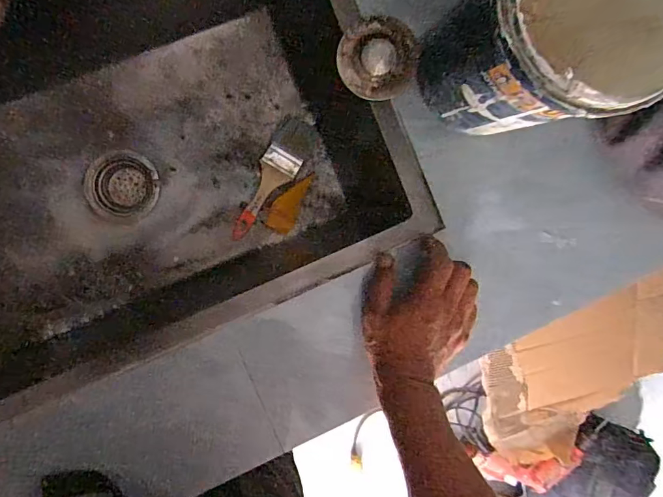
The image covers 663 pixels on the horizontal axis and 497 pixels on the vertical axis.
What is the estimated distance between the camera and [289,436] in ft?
1.57

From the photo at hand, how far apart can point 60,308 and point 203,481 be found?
32.9 cm

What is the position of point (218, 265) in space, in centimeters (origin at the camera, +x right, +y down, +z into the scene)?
(-17.1, 2.4, 64.2)

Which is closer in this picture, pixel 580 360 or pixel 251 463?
pixel 251 463

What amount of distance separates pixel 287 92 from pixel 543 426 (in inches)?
41.55

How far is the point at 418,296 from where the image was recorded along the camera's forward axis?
466 millimetres

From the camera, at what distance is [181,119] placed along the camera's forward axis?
62.2 centimetres

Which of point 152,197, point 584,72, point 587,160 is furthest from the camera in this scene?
point 152,197

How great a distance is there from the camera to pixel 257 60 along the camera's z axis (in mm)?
633

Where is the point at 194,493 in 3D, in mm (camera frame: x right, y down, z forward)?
(-137, 241, 435)

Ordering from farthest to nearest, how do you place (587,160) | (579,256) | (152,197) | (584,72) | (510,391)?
(510,391) → (152,197) → (579,256) → (587,160) → (584,72)

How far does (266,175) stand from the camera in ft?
2.11

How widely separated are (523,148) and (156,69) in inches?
19.48

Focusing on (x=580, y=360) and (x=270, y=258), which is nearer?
(x=270, y=258)

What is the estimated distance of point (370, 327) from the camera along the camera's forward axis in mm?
472

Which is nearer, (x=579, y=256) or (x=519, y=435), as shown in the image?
(x=579, y=256)

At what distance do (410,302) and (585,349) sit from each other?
37.24 inches

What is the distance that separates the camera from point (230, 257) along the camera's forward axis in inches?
25.32

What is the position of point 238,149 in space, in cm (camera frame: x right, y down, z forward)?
(-14.1, -15.0, 64.1)

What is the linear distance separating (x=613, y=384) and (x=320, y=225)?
994mm

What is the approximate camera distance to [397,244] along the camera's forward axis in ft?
1.60

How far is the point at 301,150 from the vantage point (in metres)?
0.65

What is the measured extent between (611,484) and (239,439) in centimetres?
127.6
